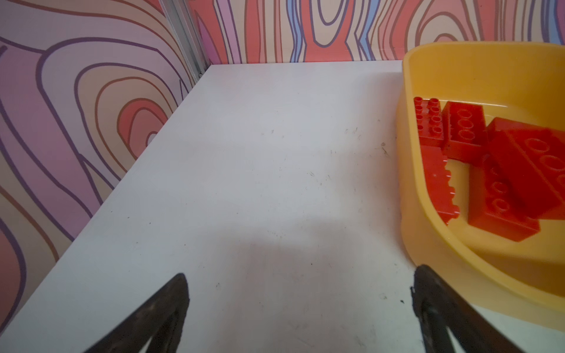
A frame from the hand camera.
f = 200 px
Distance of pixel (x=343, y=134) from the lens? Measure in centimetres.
24.2 centimetres
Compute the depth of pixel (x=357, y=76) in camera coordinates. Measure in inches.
12.5 inches
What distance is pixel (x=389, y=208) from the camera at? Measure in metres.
0.180 metres
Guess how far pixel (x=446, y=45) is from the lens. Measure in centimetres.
22.0 centimetres
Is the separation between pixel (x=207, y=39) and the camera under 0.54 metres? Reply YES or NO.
YES
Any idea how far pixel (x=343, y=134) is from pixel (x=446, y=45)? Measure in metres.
0.142 metres
